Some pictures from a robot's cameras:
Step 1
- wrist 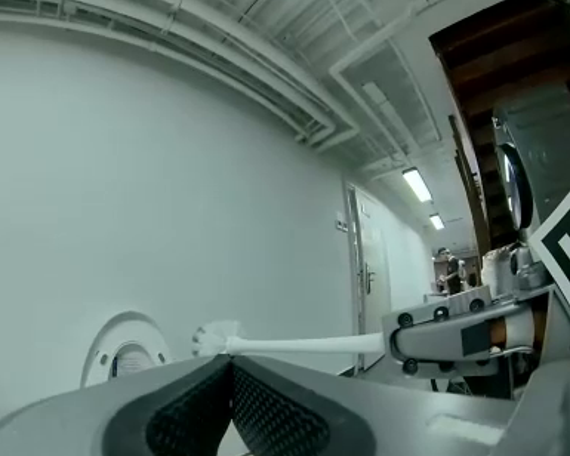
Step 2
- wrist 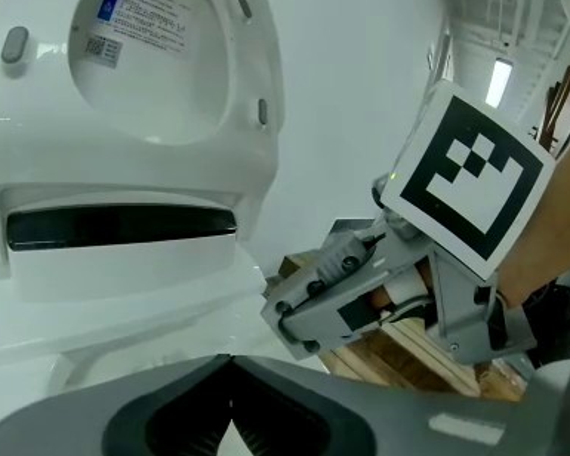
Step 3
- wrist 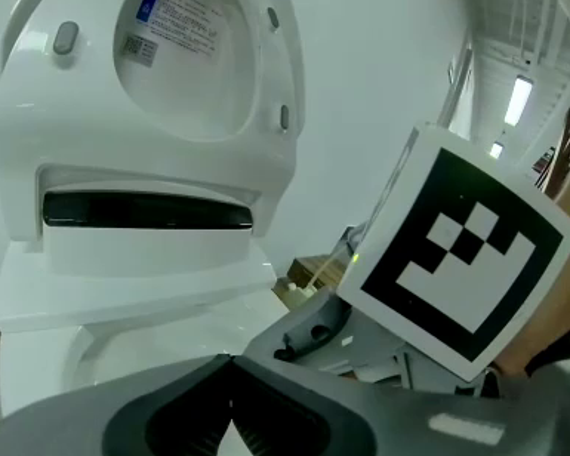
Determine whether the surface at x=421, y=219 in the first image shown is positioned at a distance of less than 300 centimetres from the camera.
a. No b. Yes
a. No

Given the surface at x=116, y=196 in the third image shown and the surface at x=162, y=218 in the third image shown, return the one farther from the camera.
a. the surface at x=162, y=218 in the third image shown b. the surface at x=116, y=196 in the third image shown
a. the surface at x=162, y=218 in the third image shown

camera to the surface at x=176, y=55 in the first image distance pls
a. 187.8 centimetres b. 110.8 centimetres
b. 110.8 centimetres

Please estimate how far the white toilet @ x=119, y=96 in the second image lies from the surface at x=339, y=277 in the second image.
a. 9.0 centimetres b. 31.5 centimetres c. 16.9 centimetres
b. 31.5 centimetres

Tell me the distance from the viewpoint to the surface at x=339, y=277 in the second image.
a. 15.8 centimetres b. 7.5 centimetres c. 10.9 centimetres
a. 15.8 centimetres

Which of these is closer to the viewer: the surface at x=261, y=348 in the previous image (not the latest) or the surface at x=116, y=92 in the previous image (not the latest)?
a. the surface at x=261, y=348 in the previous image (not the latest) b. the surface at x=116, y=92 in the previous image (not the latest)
b. the surface at x=116, y=92 in the previous image (not the latest)

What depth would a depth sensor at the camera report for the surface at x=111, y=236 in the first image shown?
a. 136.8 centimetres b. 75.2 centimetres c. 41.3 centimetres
b. 75.2 centimetres

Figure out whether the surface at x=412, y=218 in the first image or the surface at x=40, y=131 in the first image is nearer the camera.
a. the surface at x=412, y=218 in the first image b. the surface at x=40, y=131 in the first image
b. the surface at x=40, y=131 in the first image

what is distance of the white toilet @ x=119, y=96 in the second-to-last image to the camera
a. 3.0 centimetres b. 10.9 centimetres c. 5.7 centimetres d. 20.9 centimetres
d. 20.9 centimetres

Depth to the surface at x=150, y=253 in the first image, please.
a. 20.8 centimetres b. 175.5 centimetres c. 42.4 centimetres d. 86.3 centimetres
d. 86.3 centimetres

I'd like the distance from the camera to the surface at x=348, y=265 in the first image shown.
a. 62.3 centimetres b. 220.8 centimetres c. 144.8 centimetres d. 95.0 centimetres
b. 220.8 centimetres

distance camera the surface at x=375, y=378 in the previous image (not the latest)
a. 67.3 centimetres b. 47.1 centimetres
a. 67.3 centimetres

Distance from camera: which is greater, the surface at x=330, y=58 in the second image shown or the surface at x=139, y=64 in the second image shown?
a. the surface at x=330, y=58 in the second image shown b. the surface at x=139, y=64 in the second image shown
a. the surface at x=330, y=58 in the second image shown

